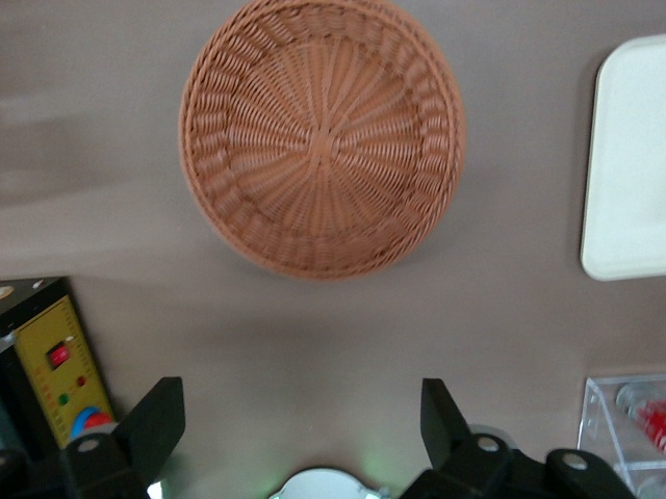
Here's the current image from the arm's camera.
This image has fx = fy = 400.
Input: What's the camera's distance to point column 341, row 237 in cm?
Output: about 49 centimetres
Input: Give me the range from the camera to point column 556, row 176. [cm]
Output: about 46 centimetres
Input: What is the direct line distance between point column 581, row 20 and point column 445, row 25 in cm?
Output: about 13 centimetres
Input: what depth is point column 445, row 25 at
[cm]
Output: about 41 centimetres
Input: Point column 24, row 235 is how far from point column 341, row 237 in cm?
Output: about 41 centimetres
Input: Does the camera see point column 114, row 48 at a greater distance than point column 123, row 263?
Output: no
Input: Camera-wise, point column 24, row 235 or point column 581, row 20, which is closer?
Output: point column 581, row 20
